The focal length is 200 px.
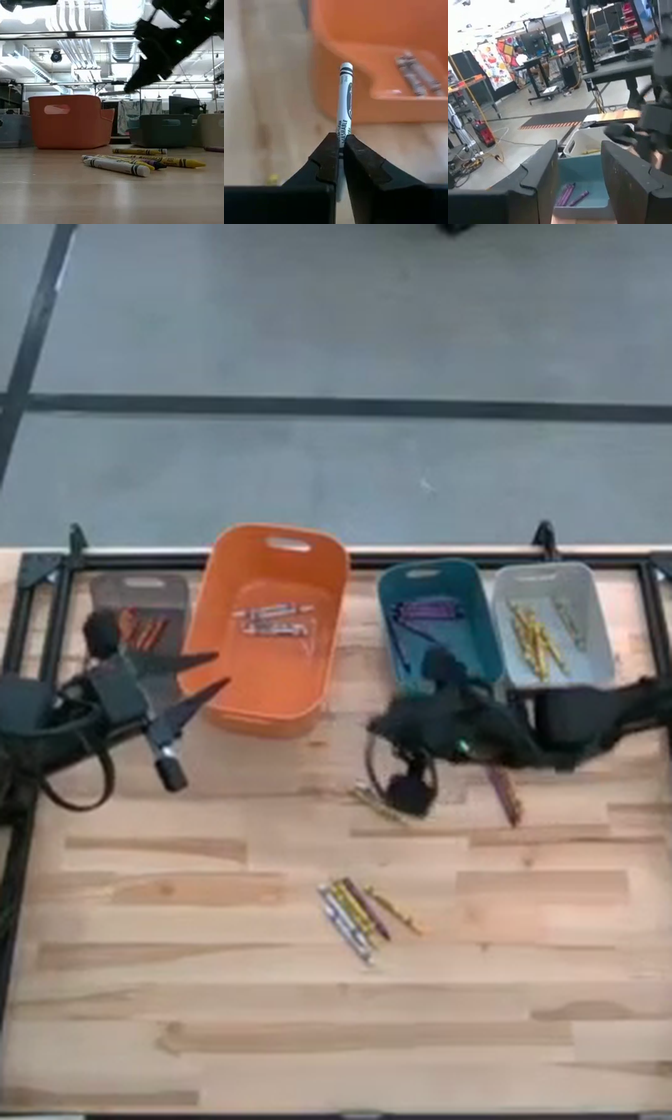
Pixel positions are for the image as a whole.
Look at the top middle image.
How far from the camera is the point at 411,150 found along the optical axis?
0.27 metres

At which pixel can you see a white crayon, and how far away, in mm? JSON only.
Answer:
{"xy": [344, 102], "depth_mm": 109}

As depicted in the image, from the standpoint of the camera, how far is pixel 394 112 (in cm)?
23.8

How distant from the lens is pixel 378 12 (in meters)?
0.32

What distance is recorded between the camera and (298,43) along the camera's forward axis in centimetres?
33.1

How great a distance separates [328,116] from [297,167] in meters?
0.07

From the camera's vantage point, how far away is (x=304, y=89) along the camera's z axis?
0.28m

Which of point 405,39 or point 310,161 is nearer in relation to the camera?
point 310,161

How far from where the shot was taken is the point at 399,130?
278mm

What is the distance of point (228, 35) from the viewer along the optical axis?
0.31 metres

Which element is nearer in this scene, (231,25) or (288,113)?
(288,113)

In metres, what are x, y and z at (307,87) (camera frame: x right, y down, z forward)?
(-0.041, -0.034, 0.283)

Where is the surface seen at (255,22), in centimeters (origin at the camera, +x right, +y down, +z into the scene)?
(-13.8, -15.3, 33.8)

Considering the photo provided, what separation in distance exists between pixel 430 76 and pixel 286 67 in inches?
9.34

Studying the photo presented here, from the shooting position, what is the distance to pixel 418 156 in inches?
10.33

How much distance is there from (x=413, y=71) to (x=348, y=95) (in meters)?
0.27

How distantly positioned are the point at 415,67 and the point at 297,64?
19.8cm

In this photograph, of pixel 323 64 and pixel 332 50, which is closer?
pixel 332 50
